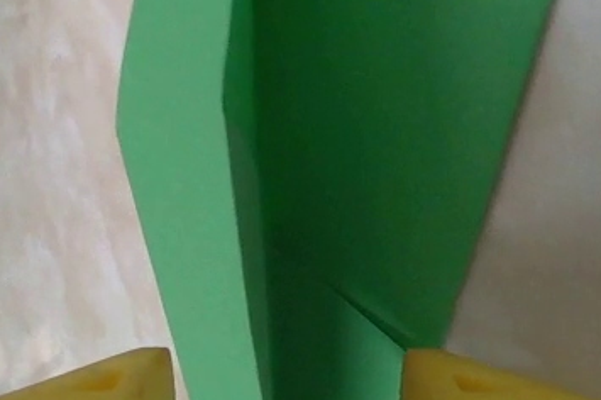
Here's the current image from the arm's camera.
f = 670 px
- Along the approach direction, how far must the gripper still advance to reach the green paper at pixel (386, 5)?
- Approx. 0.038 m
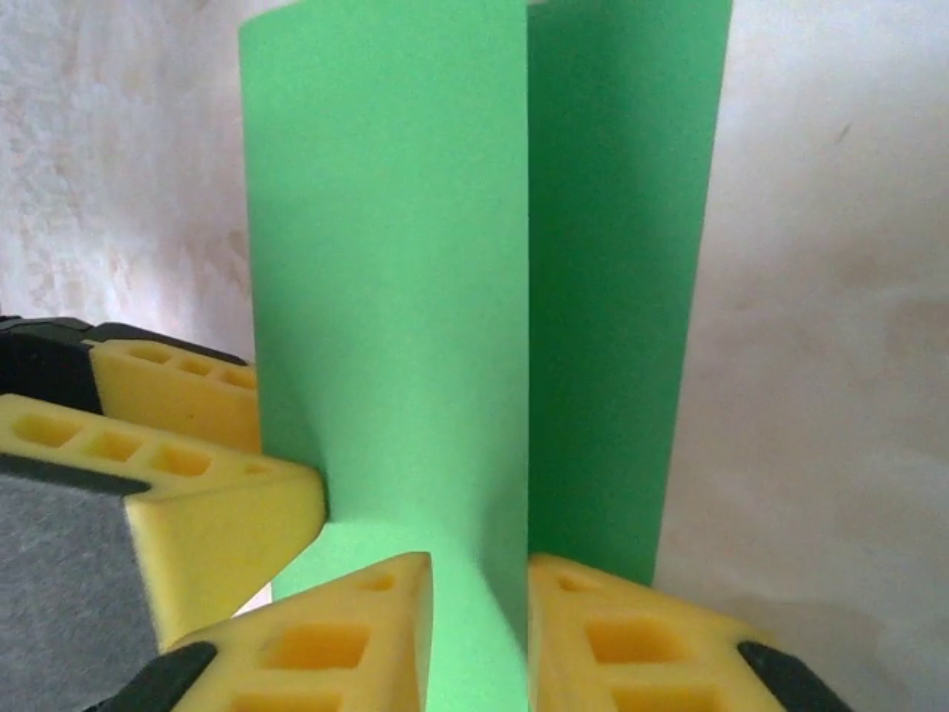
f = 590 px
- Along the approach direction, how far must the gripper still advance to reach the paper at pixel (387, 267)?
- Approx. 0.032 m
